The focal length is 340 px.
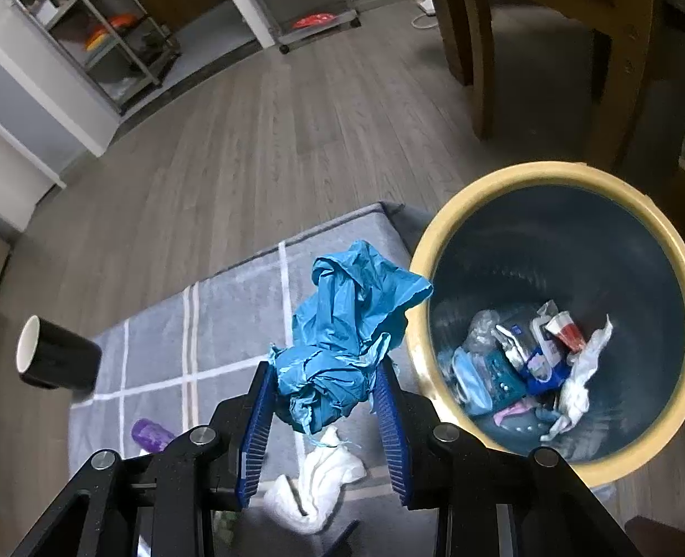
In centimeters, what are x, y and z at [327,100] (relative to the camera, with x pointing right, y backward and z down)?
(-3.7, -86.8, -50.2)

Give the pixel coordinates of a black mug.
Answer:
[52, 352]

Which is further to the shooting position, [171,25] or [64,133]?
[171,25]

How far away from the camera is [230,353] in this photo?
12.62 inches

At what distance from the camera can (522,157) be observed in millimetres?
578

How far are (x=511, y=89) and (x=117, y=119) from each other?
2.147 meters

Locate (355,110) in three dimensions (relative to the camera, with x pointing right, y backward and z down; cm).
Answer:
(3.7, -80.2, -43.2)

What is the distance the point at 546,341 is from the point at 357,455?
255 mm

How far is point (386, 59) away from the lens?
0.884m

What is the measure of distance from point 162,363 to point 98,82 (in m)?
2.201

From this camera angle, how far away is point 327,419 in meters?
0.116

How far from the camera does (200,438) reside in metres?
0.071

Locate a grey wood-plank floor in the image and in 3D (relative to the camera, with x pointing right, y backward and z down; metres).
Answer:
(236,140), at (-0.315, -0.934, -0.417)

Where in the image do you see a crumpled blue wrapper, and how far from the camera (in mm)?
(344, 344), 117 mm

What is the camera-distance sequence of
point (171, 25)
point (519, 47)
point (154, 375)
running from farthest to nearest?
point (171, 25) → point (519, 47) → point (154, 375)

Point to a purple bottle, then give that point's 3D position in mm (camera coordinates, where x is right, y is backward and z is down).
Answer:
(150, 433), at (-194, -281, 157)

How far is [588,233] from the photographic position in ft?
0.905

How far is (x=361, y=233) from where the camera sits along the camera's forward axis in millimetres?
327

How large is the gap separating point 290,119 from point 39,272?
1.446 metres

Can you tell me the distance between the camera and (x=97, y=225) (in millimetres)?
1082

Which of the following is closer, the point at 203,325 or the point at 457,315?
the point at 203,325
